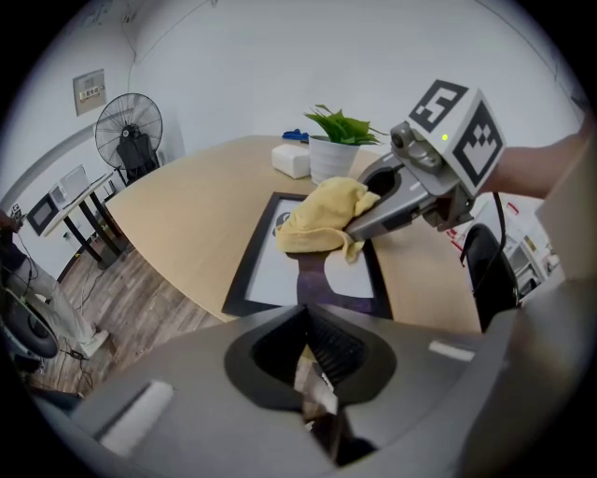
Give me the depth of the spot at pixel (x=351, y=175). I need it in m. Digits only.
0.379
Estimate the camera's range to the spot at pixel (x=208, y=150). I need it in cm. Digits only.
54.7
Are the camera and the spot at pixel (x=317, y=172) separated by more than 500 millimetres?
nope
